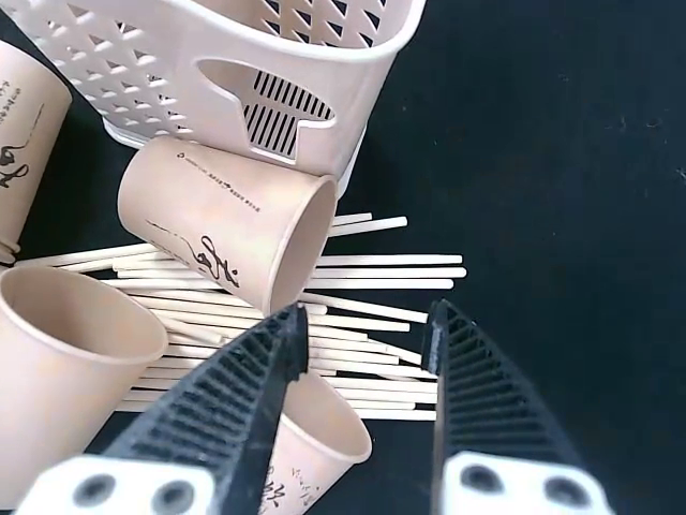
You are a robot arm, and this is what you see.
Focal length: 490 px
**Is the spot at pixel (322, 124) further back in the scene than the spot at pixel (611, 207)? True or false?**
False.

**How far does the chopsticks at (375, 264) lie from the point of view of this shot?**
~0.278 m.

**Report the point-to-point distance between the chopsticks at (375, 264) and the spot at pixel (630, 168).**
~0.171 m.

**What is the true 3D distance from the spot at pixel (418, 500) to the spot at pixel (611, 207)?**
~0.206 m.

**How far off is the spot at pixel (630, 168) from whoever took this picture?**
~0.302 m.

